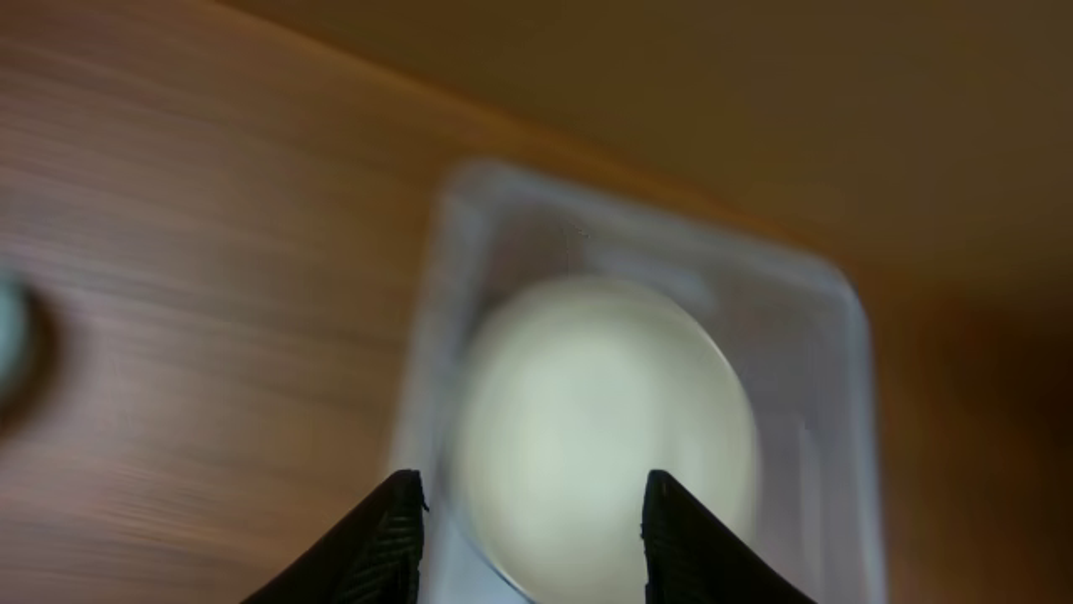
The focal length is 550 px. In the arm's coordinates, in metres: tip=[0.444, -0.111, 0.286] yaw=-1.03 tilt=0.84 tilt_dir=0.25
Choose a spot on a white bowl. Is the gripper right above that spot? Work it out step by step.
White bowl: at (601, 391)
Where the gripper would land: (399, 495)
Gap right in the image ~ 0.132 m
Gap up in the image ~ 0.072 m
Image right, in the arm's axes = (cos(yaw), sin(yaw)) = (cos(-1.03), sin(-1.03)) = (0.515, -0.857)
Image up, in the arm's axes = (-sin(yaw), cos(yaw)) = (0.857, 0.515)
Move = gap right * image right + gap up * image up = 0.132 * (0.515, -0.857) + 0.072 * (0.857, 0.515) = (0.130, -0.076) m
New position = tip + move = (0.444, -0.111) + (0.130, -0.076) = (0.574, -0.187) m
Distance to move = sqrt(0.130**2 + (-0.076)**2) = 0.151 m
Lined up (within 0.02 m)? 0.151 >= 0.02, so no
